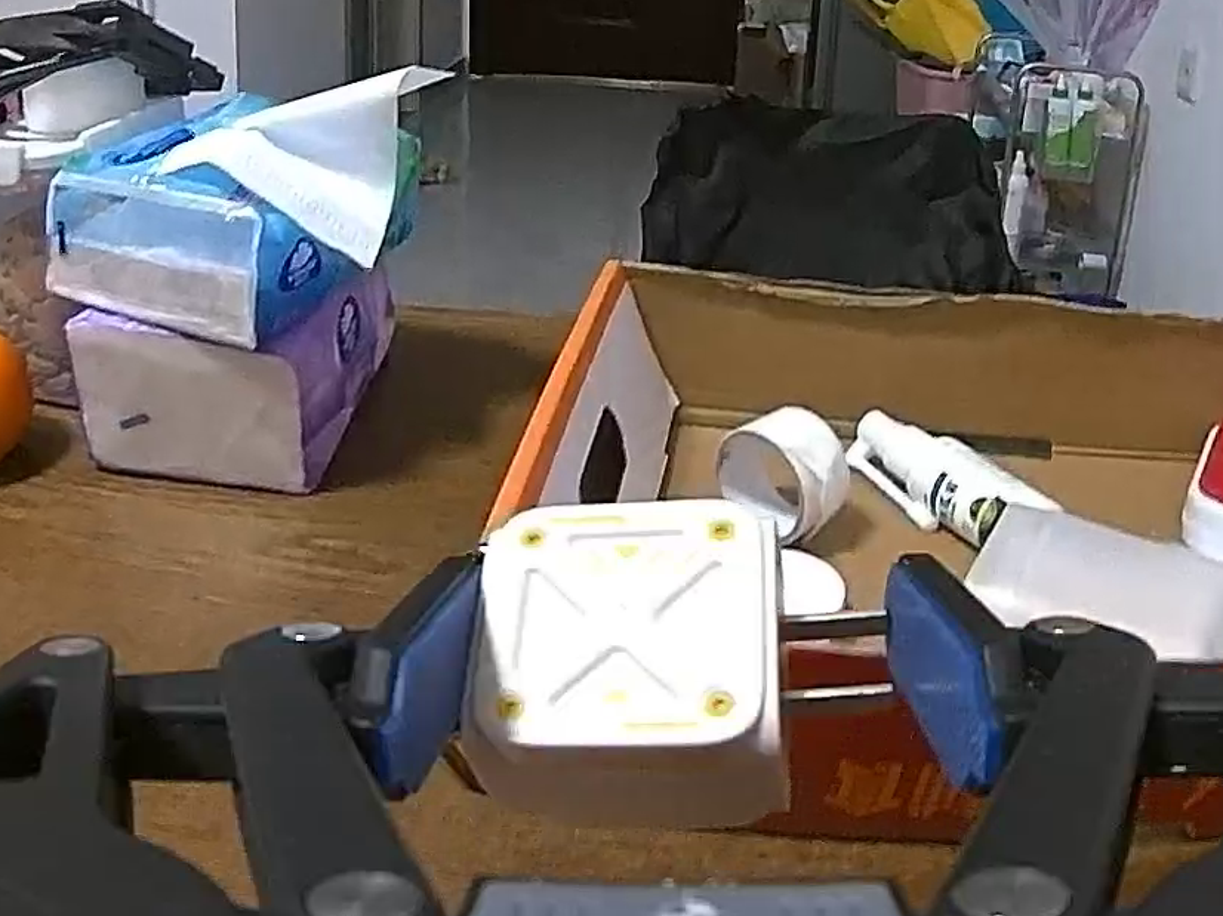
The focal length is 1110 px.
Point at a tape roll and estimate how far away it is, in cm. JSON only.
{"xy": [783, 463], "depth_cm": 38.3}
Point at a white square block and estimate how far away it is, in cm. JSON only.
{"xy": [628, 660], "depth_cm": 12.8}
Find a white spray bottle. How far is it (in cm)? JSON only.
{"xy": [943, 478], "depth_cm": 39.5}
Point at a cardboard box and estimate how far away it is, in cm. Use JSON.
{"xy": [995, 342], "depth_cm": 44.6}
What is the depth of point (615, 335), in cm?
40.9
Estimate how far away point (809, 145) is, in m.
1.529
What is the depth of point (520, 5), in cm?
457.5
